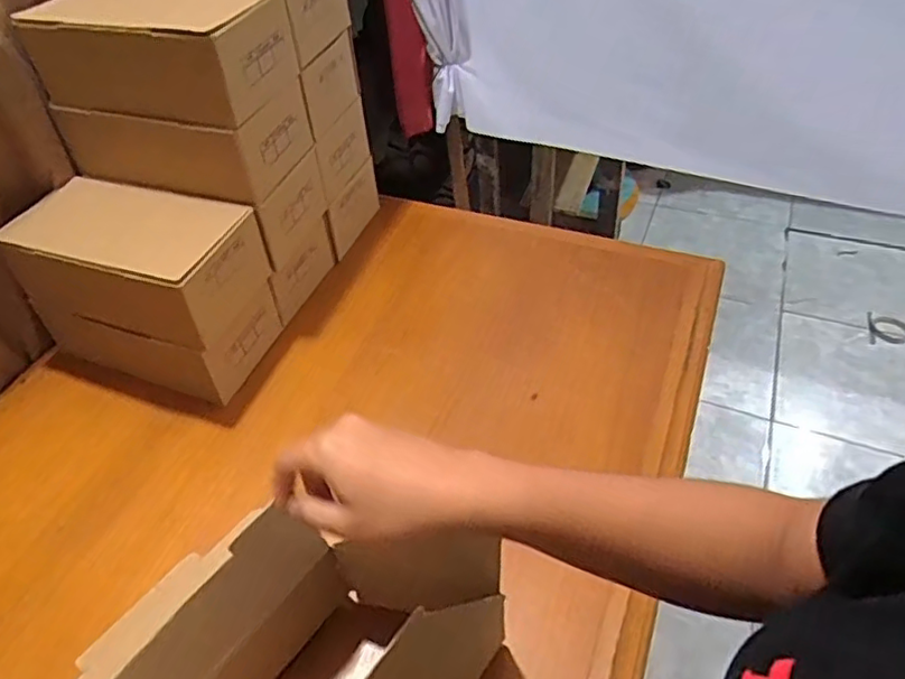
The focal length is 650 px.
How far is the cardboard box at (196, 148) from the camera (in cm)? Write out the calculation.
Edge pixels: (75, 163), (313, 139)
Actual size ≈ 29.4 cm
Size in pixels = sqrt((313 - 75)^2 + (163 - 139)^2) = 239 px
Depth = focal length * actual size / size in pixels = 650 * 29.4 / 239 = 80.0 cm
